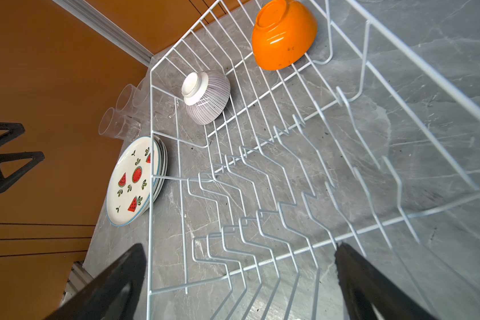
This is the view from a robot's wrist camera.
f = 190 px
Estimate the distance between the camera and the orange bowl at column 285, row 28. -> Somewhere near 295 mm.
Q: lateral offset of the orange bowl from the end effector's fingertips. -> 74 mm to the right, roughly.
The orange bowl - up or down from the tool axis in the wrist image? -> The gripper should go up.
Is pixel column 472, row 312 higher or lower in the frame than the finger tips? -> Pixel column 472, row 312 is lower in the frame.
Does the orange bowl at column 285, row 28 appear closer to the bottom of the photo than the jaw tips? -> No.
